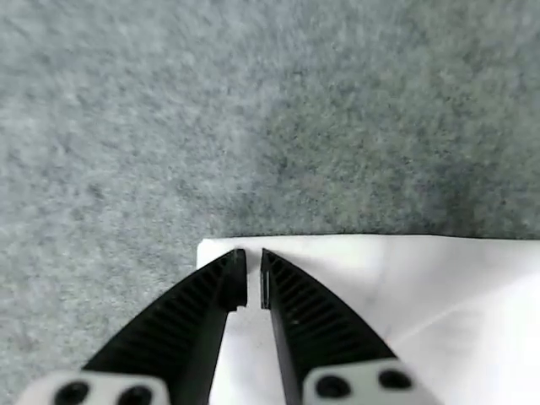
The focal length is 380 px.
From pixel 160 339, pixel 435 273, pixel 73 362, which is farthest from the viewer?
pixel 73 362

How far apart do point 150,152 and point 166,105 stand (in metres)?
0.016

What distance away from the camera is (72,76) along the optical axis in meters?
0.117

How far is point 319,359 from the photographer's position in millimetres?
84

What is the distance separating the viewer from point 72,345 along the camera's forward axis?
15.4 cm

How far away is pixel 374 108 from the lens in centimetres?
11.9

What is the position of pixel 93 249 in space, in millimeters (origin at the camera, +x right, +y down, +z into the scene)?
(-60, 18, 138)

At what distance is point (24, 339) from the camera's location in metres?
0.153

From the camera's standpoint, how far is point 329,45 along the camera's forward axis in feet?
0.369

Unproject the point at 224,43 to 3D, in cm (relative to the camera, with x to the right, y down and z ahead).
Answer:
(-1.1, -4.6, 11.3)

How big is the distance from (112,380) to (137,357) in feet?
0.034

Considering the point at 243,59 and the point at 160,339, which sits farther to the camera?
the point at 243,59

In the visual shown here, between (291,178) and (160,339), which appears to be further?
(291,178)

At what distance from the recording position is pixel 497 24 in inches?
4.37

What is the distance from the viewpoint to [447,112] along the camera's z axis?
0.394 ft

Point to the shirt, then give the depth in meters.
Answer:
[404, 287], 0.136 meters

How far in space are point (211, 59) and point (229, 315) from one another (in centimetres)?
9.0

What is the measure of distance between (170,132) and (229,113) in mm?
20
